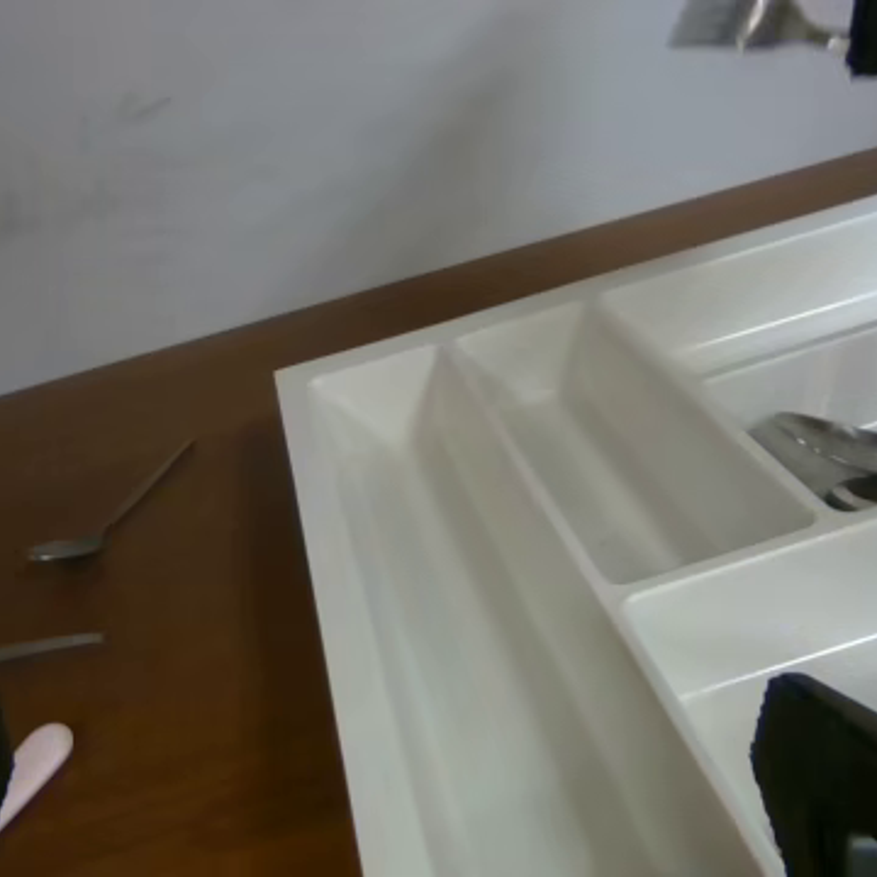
Measured horizontally, which side edge of the photo is a longer distance from the tray near (583, 563): right or left?
a: left b: right
a: left
Is the right half of the image free of the part of the tray near (583, 563)?
a: yes b: no
b: no
Pulling the metal spoon near (62, 549) to centre it in the picture: is the leading edge its left or right side?
a: right b: left
a: right
